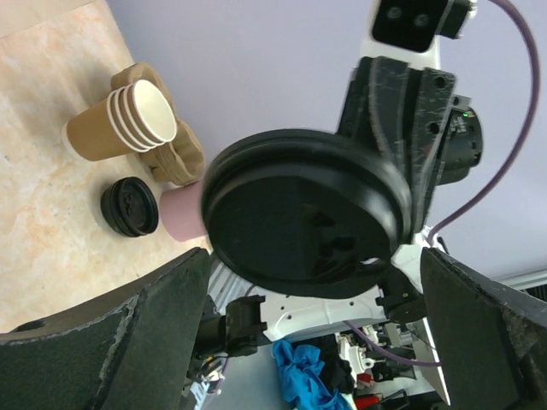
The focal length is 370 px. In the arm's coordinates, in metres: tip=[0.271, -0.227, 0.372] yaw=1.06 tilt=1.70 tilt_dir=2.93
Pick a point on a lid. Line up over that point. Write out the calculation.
Lid: pixel (308, 213)
Spot straight below the gripper: (312, 252)
Error right in the image ≈ -0.020 m
Error up in the image ≈ -0.003 m
Image right, in the arm's axes = (cos(yaw), sin(yaw)) = (cos(1.06), sin(1.06)) = (0.489, 0.872)
Image up, in the arm's axes = (-sin(yaw), cos(yaw)) = (-0.872, 0.489)
Move = error right × image right + error up × image up = -0.020 × (0.489, 0.872) + (-0.003) × (-0.872, 0.489) = (-0.007, -0.019) m
Target = tip + move = (0.271, -0.227) + (-0.007, -0.019) = (0.264, -0.246) m
Length of the move = √((-0.007)² + (-0.019)²) = 0.02025 m
Lined up to begin with (within 0.02 m)? 0.02025 ≥ 0.02, so no
